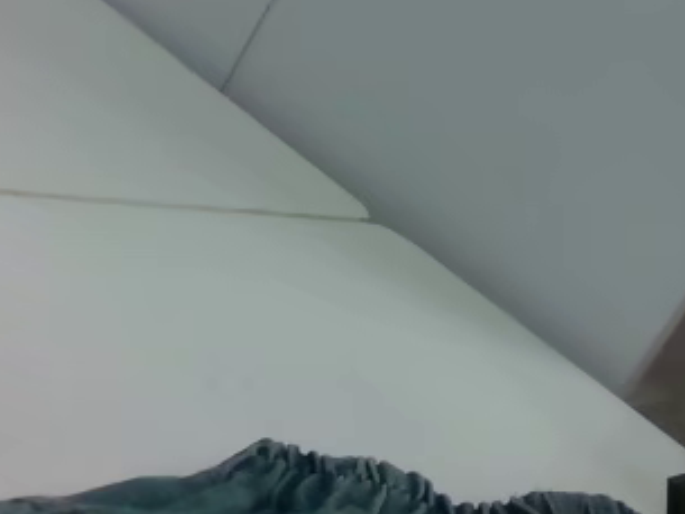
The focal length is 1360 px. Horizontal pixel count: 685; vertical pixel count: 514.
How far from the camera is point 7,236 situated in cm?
57.6

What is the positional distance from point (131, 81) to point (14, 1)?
4.13 inches

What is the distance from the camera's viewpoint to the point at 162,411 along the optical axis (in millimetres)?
512

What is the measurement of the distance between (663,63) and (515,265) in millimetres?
168

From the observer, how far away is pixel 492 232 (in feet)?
3.101

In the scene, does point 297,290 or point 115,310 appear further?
point 297,290

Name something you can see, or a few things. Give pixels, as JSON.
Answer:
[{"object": "waist", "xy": [450, 512]}]

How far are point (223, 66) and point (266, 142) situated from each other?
0.106 m

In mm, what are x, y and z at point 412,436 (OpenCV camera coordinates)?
(31, 81, 626)

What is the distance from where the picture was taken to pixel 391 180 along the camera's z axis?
98.0 centimetres

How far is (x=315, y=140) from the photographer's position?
1009 millimetres

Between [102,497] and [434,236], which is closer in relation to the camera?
[102,497]

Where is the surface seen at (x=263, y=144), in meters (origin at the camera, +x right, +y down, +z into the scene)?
(-0.056, -0.080, 0.964)

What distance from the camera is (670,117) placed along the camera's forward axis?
34.87 inches

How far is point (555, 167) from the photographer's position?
0.922 m

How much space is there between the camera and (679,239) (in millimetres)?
889

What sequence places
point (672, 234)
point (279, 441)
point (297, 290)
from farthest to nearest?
point (672, 234)
point (297, 290)
point (279, 441)

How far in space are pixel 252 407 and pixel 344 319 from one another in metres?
0.166
